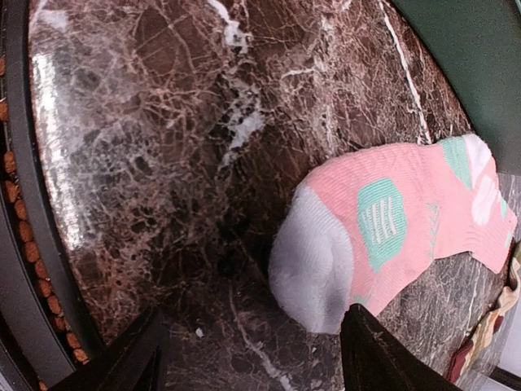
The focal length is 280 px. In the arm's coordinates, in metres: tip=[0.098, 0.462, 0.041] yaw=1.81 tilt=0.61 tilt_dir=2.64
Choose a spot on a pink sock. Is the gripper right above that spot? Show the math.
Pink sock: at (383, 211)
Where the gripper would land: (229, 311)
Error right in the image: about 0.077 m
Error up in the image: about 0.043 m
Image right, in the arm's axes = (cos(yaw), sin(yaw)) = (cos(1.81), sin(1.81)) = (-0.237, 0.972)
Image up, in the arm's axes = (-sin(yaw), cos(yaw)) = (-0.972, -0.237)
Move = error right * image right + error up * image up = 0.077 * (-0.237, 0.972) + 0.043 * (-0.972, -0.237) = (-0.060, 0.065) m
New position = tip + move = (0.098, 0.462) + (-0.060, 0.065) = (0.038, 0.527) m
Distance to move = sqrt((-0.060)^2 + 0.065^2) = 0.088 m
Lined up (within 0.02 m)? 0.088 >= 0.02, so no
